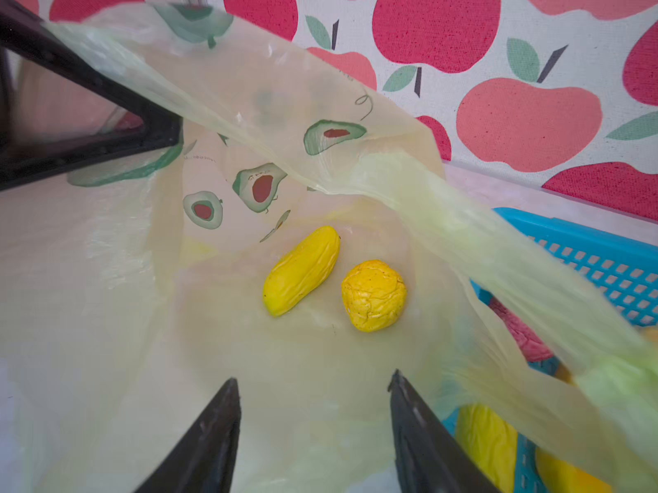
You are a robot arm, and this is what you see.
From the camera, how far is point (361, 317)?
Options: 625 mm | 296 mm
296 mm
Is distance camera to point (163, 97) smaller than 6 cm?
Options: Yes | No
No
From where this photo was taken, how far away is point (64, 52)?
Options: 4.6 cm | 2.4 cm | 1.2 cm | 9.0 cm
9.0 cm
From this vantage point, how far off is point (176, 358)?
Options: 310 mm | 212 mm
310 mm
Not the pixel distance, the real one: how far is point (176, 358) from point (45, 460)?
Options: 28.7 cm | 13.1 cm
13.1 cm
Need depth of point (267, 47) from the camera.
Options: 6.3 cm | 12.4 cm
12.4 cm
